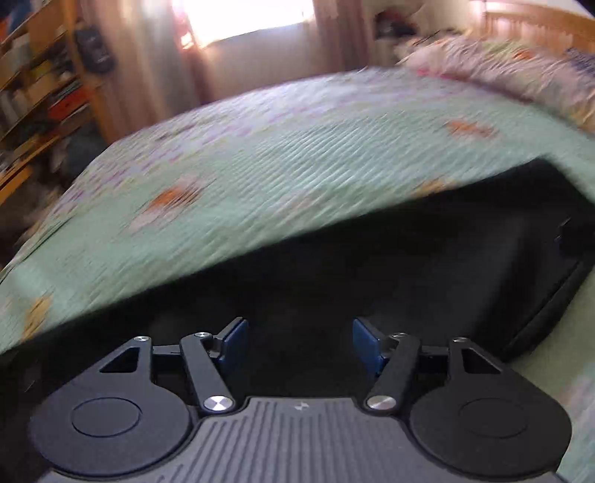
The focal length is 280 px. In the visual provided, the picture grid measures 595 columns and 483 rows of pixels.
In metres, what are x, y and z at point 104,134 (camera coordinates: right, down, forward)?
(-1.315, -0.821, 1.392)

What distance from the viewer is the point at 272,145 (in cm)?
49.0

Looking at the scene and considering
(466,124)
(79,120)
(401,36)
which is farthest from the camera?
(401,36)

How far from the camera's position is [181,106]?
1.635 metres

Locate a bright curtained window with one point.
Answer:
[245, 22]

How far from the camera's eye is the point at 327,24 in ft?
5.070

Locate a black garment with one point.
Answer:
(372, 268)

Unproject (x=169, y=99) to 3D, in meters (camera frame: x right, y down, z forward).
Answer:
(-0.921, -1.108, 1.567)

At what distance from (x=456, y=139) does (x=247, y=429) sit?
0.508 meters

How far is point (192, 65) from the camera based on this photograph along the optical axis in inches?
60.04

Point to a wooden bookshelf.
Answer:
(33,97)

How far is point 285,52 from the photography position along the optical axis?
1673mm

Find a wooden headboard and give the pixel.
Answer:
(539, 22)

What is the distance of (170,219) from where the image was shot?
0.359 m

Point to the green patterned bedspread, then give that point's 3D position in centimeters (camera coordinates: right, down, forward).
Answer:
[260, 159], at (-6.9, -16.4, 44.7)

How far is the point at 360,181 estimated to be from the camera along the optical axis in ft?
1.103

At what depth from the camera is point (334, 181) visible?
1.140ft

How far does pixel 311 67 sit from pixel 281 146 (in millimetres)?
1814

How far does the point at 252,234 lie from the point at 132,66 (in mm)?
1983

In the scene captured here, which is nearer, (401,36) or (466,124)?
(466,124)

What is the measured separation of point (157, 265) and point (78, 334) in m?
0.124

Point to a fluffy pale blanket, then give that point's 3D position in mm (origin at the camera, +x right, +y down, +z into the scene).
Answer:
(501,70), at (728, -675, 634)

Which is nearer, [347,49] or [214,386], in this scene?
[214,386]
